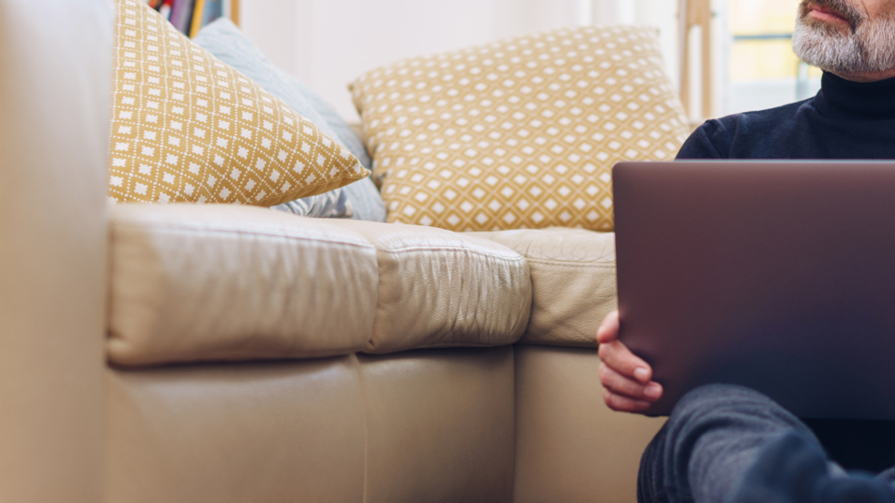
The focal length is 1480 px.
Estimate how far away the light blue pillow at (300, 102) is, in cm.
207.0
